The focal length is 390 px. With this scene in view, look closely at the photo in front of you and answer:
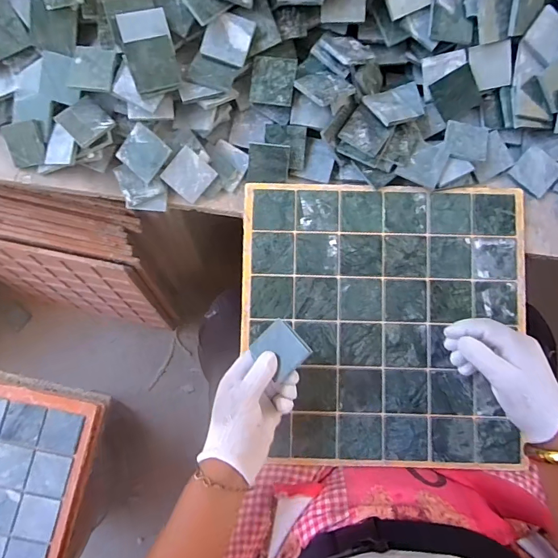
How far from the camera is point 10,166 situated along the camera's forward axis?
20.06 inches

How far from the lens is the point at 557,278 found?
1008 millimetres

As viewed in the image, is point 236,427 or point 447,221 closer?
point 236,427

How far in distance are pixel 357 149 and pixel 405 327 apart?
21.3 centimetres

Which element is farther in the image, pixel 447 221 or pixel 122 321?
pixel 122 321

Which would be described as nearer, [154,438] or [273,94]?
[273,94]

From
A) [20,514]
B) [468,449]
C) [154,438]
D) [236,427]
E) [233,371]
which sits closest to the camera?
[236,427]

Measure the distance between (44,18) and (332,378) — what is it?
512mm

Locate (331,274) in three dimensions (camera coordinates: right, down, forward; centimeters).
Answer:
(6.2, -0.5, 46.5)

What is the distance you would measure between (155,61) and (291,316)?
31.6cm

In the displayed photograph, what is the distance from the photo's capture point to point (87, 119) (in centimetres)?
45.1

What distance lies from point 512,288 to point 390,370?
176 millimetres

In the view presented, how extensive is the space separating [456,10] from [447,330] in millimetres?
354

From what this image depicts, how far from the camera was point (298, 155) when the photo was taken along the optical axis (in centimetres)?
47.6

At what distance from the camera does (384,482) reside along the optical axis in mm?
416

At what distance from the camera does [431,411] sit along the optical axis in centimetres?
45.2

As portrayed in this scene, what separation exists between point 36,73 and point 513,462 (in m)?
0.71

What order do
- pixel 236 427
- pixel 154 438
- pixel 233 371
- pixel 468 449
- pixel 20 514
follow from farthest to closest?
pixel 154 438 → pixel 20 514 → pixel 468 449 → pixel 233 371 → pixel 236 427

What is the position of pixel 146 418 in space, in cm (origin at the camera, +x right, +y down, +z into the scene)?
(-30.5, 32.3, 91.2)

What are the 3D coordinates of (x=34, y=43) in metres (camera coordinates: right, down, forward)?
(-0.279, -0.268, 0.449)

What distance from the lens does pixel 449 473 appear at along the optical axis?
1.452 ft

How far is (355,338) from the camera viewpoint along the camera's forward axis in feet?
1.50

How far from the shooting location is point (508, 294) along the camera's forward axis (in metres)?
0.47
